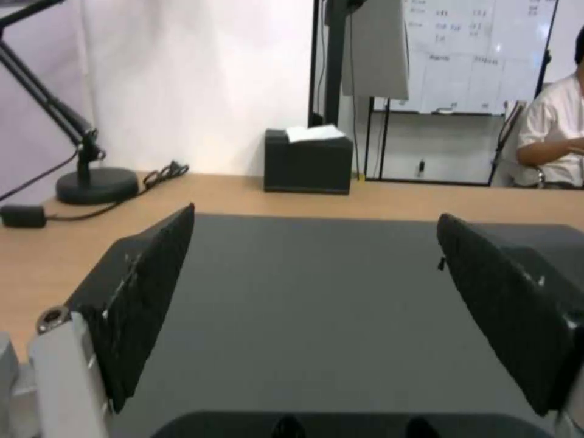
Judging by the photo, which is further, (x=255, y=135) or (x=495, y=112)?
(x=495, y=112)

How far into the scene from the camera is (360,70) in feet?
6.037

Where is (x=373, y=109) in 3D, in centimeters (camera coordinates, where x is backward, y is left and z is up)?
(-274.9, -75.6, 78.6)

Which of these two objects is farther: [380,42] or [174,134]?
[380,42]

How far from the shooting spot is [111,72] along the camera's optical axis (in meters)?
0.699

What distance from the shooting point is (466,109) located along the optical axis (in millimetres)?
2811

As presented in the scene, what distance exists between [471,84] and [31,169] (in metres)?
3.231

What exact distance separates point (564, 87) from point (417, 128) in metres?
1.260

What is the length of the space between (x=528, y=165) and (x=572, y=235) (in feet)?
4.997

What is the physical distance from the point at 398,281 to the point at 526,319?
321 millimetres

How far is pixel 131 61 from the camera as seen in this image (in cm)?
69.7

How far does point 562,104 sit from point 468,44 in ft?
3.788

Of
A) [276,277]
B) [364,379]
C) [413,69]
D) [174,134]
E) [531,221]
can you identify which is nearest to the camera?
[364,379]

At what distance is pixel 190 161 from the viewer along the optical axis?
2.511 feet

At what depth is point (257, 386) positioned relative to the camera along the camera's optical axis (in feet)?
0.813

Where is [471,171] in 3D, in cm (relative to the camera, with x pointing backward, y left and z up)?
(-313.9, -192.3, 39.8)

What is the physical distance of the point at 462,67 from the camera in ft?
8.918

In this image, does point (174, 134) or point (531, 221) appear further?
point (174, 134)

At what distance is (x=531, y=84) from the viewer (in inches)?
111.17

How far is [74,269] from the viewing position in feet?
1.237

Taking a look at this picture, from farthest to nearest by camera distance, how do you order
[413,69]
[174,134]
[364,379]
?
1. [413,69]
2. [174,134]
3. [364,379]

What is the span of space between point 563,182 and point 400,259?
74.39 inches

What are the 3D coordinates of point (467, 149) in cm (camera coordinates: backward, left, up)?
(-307.0, -183.6, 56.7)
